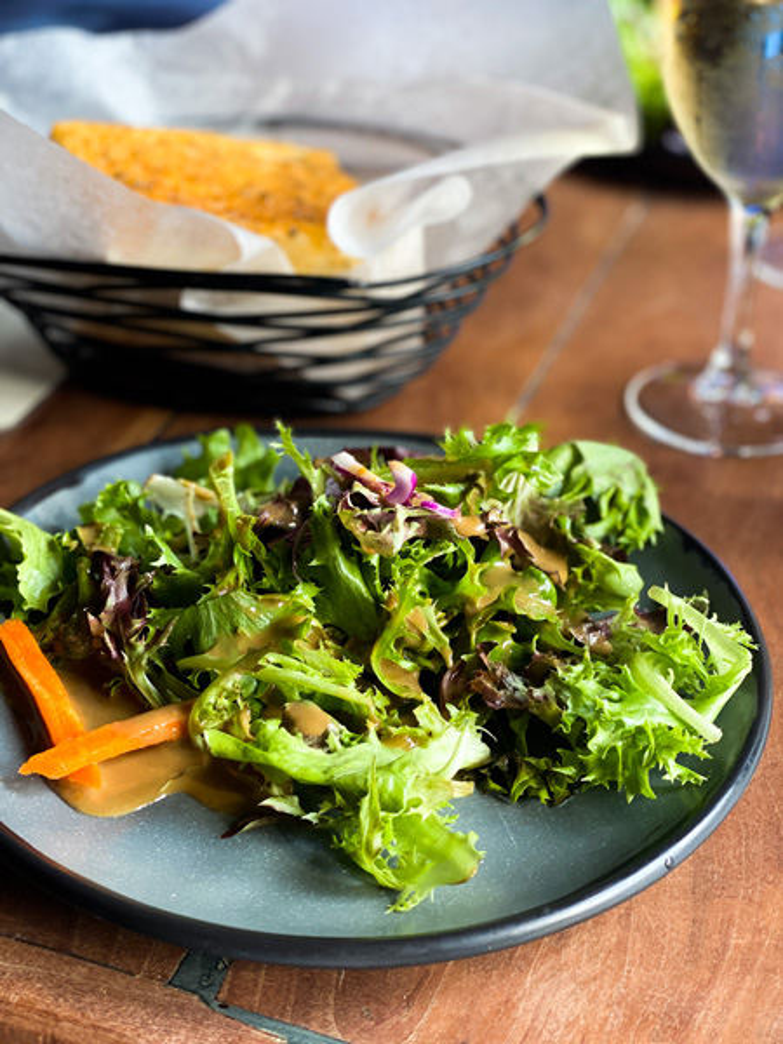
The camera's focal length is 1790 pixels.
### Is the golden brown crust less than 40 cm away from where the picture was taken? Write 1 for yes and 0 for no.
0

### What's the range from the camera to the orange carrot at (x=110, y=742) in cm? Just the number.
50.6

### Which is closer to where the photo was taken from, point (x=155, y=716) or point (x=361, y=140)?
point (x=155, y=716)

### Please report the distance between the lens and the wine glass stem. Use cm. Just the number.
74.6

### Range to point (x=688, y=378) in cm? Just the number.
77.5

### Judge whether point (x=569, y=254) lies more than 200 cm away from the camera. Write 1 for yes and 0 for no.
0

